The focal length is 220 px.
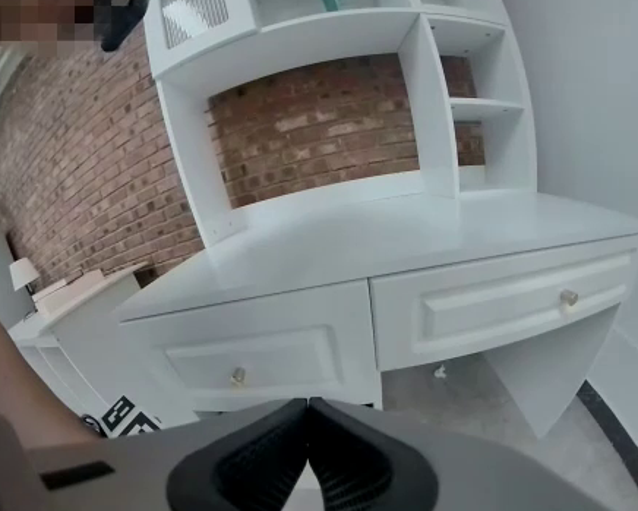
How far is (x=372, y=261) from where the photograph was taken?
247 millimetres

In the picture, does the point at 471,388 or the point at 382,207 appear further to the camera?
the point at 471,388

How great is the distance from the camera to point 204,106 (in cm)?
73.3

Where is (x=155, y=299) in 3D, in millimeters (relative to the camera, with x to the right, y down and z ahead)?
(-242, 58, 279)

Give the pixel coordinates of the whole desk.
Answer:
(552, 374)

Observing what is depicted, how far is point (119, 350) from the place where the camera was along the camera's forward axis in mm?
654

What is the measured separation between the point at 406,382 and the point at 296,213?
33.99 inches

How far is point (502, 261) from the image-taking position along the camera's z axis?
22.8 cm

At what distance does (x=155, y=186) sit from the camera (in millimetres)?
848

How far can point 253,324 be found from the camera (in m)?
0.261

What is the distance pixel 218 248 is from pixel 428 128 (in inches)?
27.29

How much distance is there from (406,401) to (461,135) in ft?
3.595

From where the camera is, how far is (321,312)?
253mm

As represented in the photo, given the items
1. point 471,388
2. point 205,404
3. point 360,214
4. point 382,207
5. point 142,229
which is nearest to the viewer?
point 205,404

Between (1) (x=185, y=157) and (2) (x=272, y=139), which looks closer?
(1) (x=185, y=157)

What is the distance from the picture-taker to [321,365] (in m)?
0.282

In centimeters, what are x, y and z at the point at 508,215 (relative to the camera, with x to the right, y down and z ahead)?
(33.1, -8.1, 33.2)

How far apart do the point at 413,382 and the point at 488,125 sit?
3.502 feet
